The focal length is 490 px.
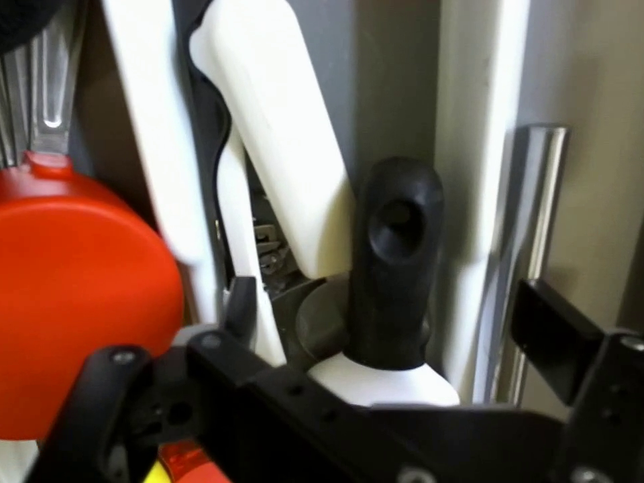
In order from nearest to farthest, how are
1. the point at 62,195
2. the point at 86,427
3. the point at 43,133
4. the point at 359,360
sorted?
the point at 86,427
the point at 62,195
the point at 43,133
the point at 359,360

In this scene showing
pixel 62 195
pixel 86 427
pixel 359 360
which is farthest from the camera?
pixel 359 360

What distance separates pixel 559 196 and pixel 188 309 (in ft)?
0.503

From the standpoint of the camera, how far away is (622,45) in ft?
0.528

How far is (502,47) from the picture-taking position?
0.141 meters

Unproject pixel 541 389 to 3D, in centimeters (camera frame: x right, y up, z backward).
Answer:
(9.6, -6.5, -22.3)

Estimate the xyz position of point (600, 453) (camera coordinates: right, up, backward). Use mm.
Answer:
(42, -32, -77)

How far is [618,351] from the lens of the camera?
11.7 centimetres

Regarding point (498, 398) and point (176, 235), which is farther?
point (498, 398)

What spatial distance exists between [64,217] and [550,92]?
161mm

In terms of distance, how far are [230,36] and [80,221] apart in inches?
2.91

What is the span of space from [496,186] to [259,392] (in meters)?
0.111

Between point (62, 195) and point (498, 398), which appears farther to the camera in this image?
point (498, 398)

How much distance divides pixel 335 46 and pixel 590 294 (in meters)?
0.139

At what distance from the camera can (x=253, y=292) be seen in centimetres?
14.7

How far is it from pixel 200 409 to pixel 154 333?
68 mm

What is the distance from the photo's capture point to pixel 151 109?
0.155 m

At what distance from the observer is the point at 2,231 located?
137 millimetres

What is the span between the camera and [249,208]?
0.605ft

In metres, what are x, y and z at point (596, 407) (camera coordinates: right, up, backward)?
(0.049, -0.030, -0.091)

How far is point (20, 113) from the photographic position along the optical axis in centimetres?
17.0

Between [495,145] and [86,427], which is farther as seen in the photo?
[495,145]

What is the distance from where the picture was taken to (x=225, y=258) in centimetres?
19.7
